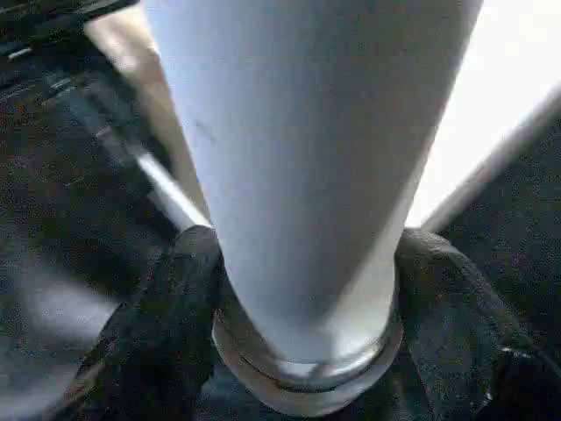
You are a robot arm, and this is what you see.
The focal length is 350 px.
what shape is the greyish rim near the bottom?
it's round, like a ring.
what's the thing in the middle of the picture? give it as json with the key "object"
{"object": "white tapered cylinder"}
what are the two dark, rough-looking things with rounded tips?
they look like the fingers of a gripper.
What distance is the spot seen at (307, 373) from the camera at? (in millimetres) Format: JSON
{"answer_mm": 89}
